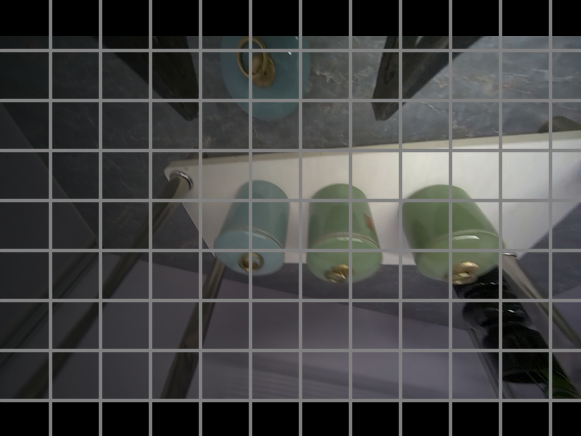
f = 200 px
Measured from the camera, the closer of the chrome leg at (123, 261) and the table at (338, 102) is the chrome leg.
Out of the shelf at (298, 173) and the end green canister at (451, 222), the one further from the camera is the shelf.
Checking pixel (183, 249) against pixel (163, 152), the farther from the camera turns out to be pixel (183, 249).
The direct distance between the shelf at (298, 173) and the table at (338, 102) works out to 0.096 m.
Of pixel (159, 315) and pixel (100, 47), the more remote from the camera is pixel (159, 315).
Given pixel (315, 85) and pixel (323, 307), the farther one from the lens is pixel (323, 307).
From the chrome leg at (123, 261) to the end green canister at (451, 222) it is 0.313 m.
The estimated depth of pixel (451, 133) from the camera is 0.259 m.
